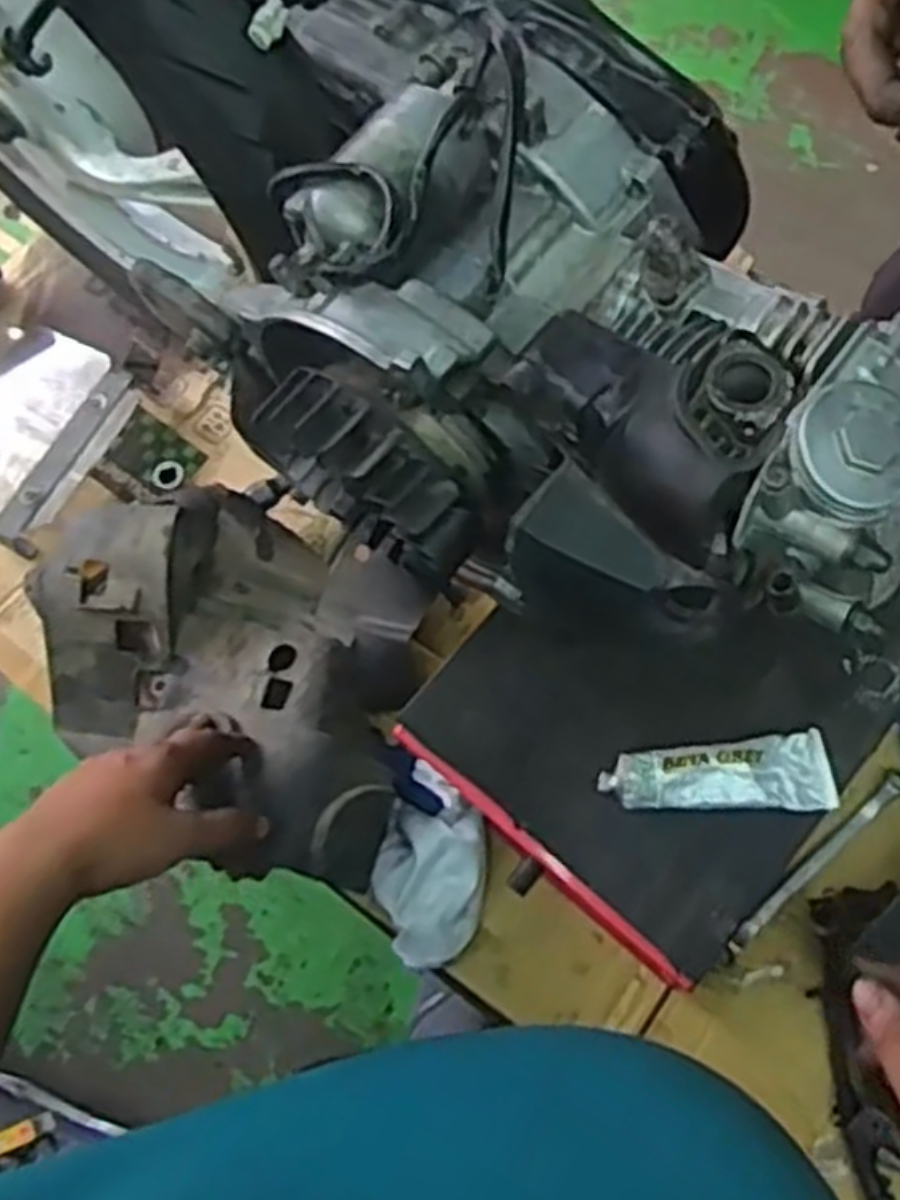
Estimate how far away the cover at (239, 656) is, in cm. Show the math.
Endpoints: (252, 498), (252, 871)
True size ≈ 25.6 cm
Size in pixels = 871 - 498 = 373 px
Focal length ≈ 1100 px
Distance = focal length · true size / size in pixels = 1100 · 25.6 / 373 = 75.5 cm
